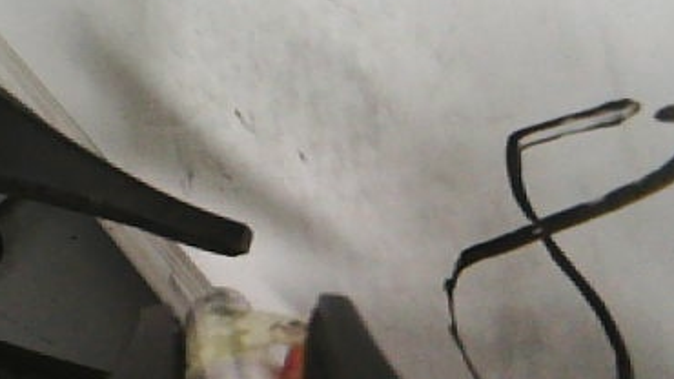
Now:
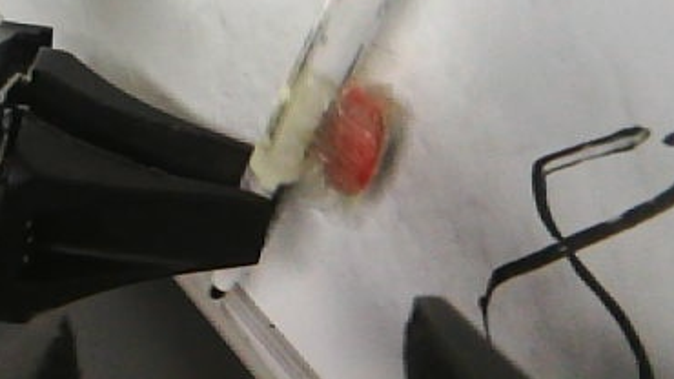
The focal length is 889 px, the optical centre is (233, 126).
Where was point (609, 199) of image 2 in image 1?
[591, 178]
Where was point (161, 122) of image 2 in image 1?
moved
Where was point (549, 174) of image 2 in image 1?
[525, 148]
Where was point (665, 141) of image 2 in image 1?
[657, 116]
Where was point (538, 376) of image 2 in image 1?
[506, 367]
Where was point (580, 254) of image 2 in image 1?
[556, 237]
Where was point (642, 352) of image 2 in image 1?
[621, 346]
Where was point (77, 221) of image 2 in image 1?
moved
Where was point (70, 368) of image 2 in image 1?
on the gripper
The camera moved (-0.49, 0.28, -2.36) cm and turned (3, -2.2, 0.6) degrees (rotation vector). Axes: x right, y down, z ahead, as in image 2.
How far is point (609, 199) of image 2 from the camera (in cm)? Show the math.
In image 1: (591, 178)
Lens distortion: small
With the camera's turn undone = (591, 178) rotated by (-3, 2.2, -0.6) degrees = (634, 222)
Disparity in x = 634 - 609 = 25 px
Pixels from centre = 634 - 233 = 401 px
Depth = (focal length * move right - pixels from centre * move ahead) / disparity = (889 * (-0.49) - 401 * (-2.36)) / 25 = (-435.61 - (-946.36)) / 25 = 510.75 / 25 = 20.4 cm
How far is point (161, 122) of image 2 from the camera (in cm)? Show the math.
In image 1: it moved, so can't triangulate
Depth by eye ≈ 24.4 cm
